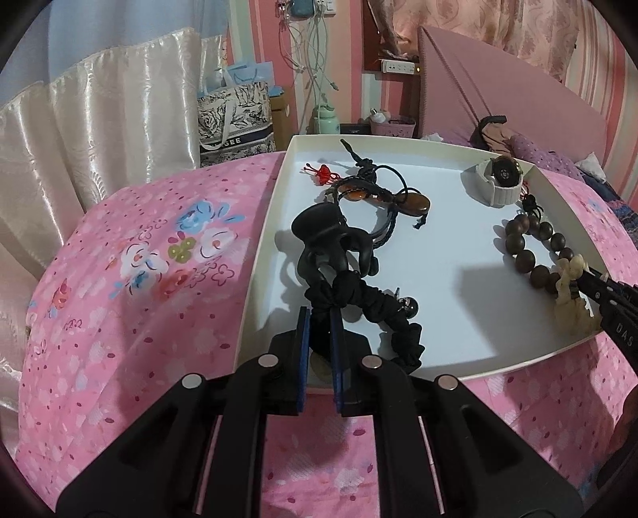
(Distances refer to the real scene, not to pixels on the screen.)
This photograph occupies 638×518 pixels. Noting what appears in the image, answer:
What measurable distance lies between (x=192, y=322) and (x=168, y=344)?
0.023m

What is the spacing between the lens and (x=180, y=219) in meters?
0.196

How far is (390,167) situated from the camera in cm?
23.7

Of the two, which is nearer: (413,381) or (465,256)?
(413,381)

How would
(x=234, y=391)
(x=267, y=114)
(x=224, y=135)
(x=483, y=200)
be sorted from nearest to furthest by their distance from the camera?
1. (x=234, y=391)
2. (x=483, y=200)
3. (x=224, y=135)
4. (x=267, y=114)

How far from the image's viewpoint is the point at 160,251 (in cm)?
17.0

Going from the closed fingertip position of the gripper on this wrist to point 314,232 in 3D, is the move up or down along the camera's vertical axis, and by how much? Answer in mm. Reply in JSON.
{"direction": "up", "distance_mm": 48}

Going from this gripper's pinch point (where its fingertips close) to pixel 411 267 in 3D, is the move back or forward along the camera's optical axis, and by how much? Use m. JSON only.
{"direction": "forward", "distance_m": 0.039}

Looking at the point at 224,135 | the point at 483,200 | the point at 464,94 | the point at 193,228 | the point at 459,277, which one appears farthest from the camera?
the point at 464,94

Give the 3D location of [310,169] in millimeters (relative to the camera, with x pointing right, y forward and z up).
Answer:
(-9, 244, 88)

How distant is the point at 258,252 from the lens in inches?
5.48

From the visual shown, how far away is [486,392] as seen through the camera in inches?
4.22

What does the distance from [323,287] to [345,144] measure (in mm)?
165

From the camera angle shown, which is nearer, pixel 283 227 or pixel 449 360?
pixel 449 360

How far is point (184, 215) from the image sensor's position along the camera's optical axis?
0.646 feet

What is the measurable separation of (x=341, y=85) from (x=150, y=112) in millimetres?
804

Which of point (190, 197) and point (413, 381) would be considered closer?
point (413, 381)

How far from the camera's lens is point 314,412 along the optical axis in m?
0.112

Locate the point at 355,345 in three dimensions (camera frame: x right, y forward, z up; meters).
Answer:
(0.014, 0.087, -0.034)

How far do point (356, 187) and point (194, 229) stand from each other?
0.146m

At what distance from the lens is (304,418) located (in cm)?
11.0

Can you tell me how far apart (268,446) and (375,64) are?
1.175m

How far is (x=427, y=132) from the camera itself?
89.4 cm

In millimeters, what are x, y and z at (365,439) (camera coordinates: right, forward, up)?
(25, 101, -97)

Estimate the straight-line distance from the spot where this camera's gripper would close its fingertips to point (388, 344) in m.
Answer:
0.045

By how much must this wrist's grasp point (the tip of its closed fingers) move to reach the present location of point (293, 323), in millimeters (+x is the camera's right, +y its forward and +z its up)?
(-15, 16, -7)

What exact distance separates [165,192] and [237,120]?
431 mm
